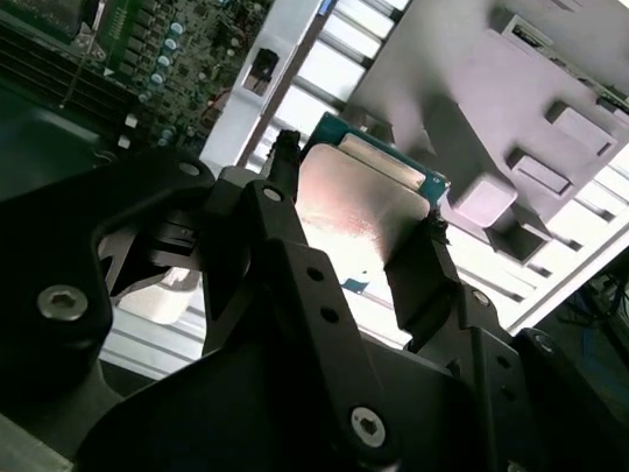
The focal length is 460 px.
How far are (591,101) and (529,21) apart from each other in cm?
8.6

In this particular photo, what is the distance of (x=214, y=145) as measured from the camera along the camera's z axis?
0.716ft

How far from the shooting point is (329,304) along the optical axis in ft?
0.262

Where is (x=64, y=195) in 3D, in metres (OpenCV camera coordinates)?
(-0.044, -0.007, 0.082)

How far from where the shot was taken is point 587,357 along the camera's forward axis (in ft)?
5.535

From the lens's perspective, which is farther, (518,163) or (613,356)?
(613,356)

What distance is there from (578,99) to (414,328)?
32.4cm

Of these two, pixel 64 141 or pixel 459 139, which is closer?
pixel 459 139

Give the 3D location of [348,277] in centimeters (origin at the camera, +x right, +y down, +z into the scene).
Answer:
(1.1, 1.4, 15.5)

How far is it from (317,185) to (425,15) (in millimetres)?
260

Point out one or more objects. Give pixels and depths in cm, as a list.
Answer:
- cpu [357,199]: 13.8 cm

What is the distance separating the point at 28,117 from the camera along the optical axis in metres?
0.352

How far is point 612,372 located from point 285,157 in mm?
2040

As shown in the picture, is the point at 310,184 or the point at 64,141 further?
the point at 64,141

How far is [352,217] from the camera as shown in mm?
140

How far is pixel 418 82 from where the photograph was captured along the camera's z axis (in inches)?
14.18

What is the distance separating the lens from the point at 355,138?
0.133 meters

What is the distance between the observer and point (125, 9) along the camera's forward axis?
323 mm
